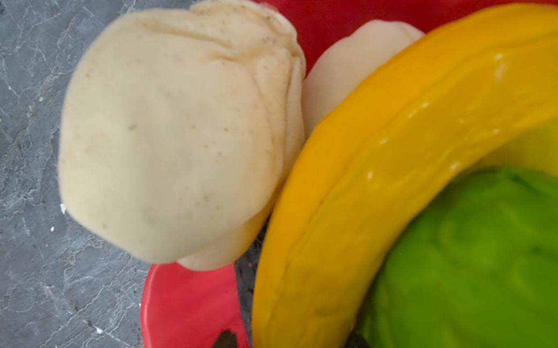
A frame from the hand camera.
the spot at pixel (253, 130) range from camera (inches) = 3.0
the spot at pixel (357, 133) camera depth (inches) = 2.5
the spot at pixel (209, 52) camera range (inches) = 3.0
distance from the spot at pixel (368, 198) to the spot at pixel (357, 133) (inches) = 0.5
